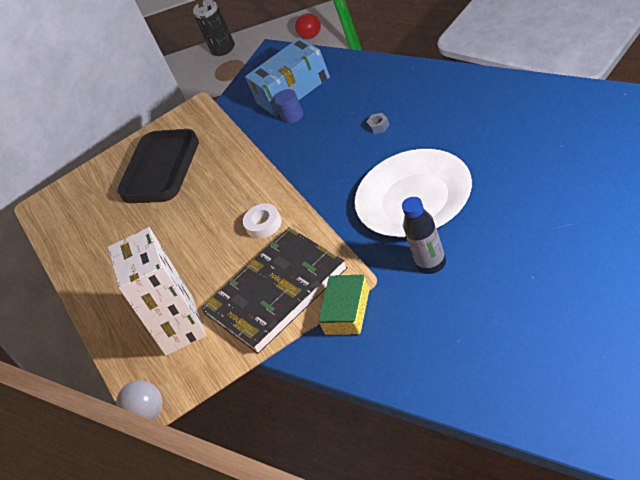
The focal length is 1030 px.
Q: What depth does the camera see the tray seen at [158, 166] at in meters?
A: 1.9 meters
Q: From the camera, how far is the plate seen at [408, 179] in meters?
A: 1.7 meters
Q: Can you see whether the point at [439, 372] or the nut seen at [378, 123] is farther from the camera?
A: the nut seen at [378, 123]
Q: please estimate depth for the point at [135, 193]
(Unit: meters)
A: 1.9 meters
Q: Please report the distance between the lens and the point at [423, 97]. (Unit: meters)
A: 1.8 meters
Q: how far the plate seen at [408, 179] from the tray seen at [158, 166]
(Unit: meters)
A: 0.5 meters
